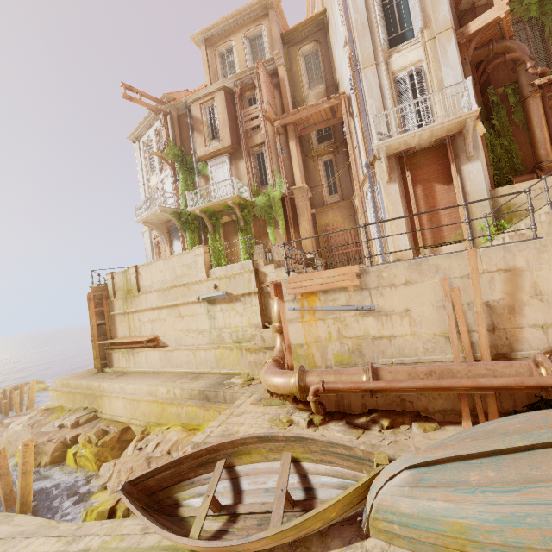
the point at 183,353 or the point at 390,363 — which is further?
the point at 183,353

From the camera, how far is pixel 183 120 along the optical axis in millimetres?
19984

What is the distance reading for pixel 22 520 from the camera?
27.0ft

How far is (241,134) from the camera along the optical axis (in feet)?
59.2

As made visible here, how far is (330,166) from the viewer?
18.2 metres

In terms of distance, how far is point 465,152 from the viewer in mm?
10000

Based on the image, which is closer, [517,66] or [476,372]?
[476,372]

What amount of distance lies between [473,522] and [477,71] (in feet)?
54.4

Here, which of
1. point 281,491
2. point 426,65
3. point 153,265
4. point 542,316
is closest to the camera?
point 281,491

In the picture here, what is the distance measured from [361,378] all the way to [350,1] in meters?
15.4

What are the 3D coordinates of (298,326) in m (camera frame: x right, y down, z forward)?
(0.56, 1.23, 6.70)

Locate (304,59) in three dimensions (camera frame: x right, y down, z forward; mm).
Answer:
(1922, -14871, 18922)

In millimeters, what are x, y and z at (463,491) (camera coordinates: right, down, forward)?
(2189, 2511, 3221)

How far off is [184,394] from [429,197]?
12222mm

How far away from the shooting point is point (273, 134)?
1750 centimetres

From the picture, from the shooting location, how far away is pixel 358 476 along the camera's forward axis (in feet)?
14.9

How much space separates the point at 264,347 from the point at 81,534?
6.41 meters

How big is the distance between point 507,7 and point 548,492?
14428 mm

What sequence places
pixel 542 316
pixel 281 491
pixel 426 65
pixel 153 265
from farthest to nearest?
pixel 153 265
pixel 426 65
pixel 542 316
pixel 281 491

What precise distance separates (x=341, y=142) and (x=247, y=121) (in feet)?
20.9

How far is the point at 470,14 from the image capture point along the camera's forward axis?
12.5 metres

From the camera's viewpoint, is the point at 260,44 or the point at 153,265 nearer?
the point at 153,265

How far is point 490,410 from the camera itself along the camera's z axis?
5.23 metres
